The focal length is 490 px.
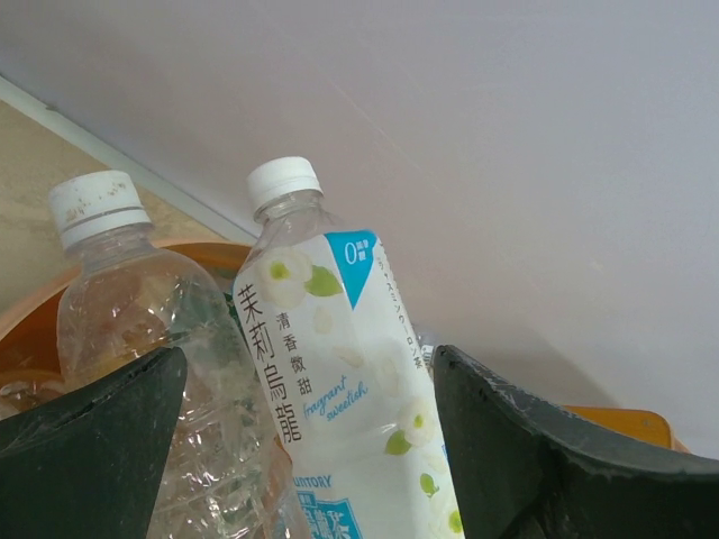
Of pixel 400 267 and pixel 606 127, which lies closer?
pixel 606 127

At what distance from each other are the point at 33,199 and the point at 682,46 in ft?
1.454

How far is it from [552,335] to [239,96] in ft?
1.378

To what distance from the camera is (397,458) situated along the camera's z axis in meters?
0.165

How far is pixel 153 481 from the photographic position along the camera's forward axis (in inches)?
4.58

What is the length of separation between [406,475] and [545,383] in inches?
23.68

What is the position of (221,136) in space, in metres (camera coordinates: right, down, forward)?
(-0.113, -0.109, 0.391)

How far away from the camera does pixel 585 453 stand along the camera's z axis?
0.071m

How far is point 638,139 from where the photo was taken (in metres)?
0.288

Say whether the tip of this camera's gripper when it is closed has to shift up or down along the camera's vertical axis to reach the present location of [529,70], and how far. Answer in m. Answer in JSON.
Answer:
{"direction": "up", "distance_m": 0.133}

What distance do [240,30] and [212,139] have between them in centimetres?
12.4

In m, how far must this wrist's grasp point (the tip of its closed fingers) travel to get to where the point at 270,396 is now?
0.040

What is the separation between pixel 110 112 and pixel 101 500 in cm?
39.3

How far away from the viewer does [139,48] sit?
324 millimetres

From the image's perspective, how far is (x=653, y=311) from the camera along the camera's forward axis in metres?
0.453

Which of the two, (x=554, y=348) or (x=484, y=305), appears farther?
(x=554, y=348)

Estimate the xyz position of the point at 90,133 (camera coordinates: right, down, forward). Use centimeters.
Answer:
(-24.7, -12.5, 42.8)

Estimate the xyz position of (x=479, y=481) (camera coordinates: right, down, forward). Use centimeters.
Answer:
(2.6, 4.6, 10.5)

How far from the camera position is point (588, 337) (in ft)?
1.764

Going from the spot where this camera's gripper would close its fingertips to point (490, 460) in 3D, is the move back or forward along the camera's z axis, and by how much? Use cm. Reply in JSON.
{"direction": "back", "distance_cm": 4.9}

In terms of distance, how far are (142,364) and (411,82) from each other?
238 millimetres

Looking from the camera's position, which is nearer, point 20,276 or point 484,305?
point 20,276

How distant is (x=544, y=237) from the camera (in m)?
0.396

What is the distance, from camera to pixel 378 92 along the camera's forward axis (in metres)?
0.307

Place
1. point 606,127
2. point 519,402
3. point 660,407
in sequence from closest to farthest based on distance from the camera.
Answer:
point 519,402 < point 606,127 < point 660,407

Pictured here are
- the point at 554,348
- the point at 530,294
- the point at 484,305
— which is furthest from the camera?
the point at 554,348

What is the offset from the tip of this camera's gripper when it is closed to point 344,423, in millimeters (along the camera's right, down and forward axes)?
(11, 28, 19)
